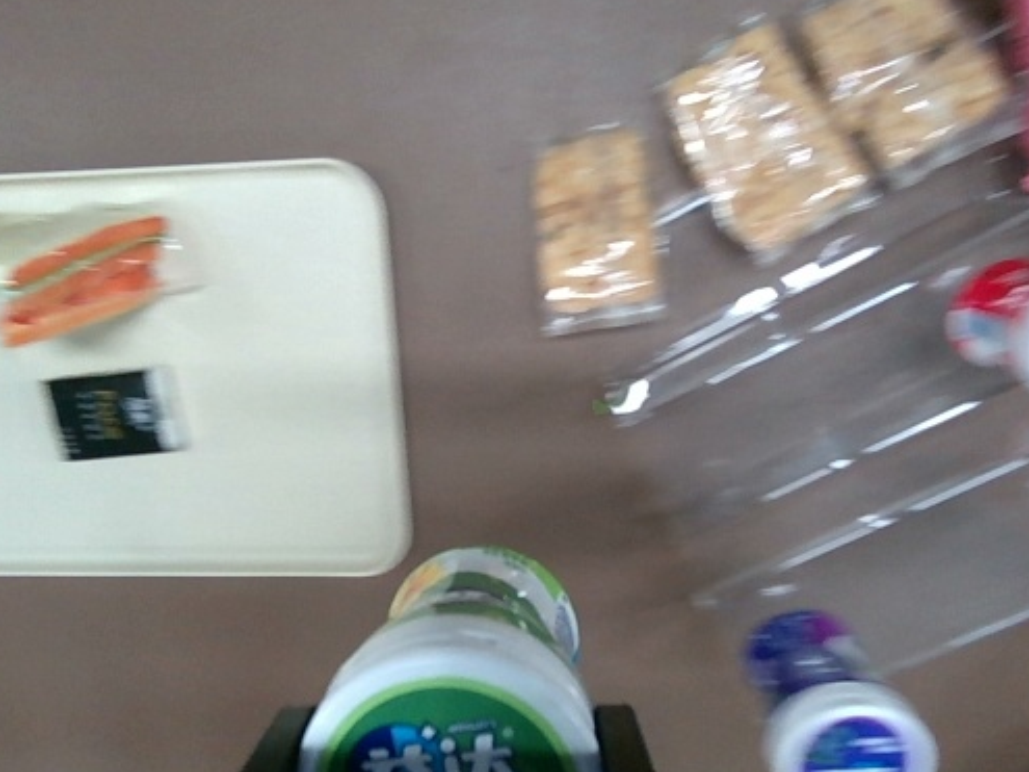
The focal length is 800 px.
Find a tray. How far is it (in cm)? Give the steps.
Location: (275, 354)
Endpoints: (112, 170), (129, 574)
Size in the image = sqrt((129 - 112)^2 + (574 - 170)^2) = 404 px
True size ≈ 27.1 cm
Distance from the camera = focal length * true size / size in the image = 800 * 27.1 / 404 = 53.7 cm
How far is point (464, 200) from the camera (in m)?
0.477
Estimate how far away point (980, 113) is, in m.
0.389
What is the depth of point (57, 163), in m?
0.488
